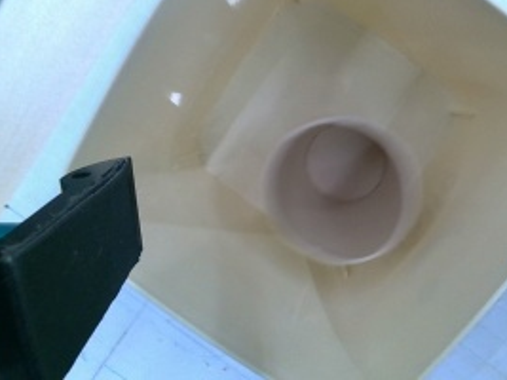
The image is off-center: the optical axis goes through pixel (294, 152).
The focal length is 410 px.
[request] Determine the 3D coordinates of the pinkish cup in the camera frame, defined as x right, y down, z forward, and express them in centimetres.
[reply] (3.3, 2.6, 28.6)
